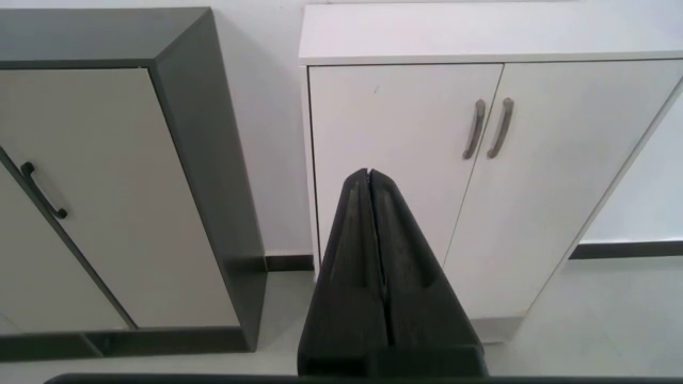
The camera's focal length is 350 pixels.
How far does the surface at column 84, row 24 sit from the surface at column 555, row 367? approximately 1.143 m
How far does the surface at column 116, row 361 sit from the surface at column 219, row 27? approximately 0.807 m
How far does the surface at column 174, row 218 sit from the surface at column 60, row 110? approximately 0.207 m
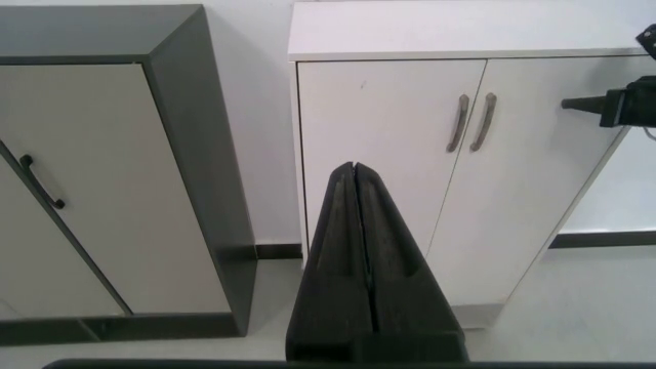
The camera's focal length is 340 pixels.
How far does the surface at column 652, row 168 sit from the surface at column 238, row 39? approximately 1.040 m
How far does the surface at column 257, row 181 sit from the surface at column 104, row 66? approximately 0.479 m
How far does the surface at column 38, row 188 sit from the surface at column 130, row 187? approximately 0.138 m
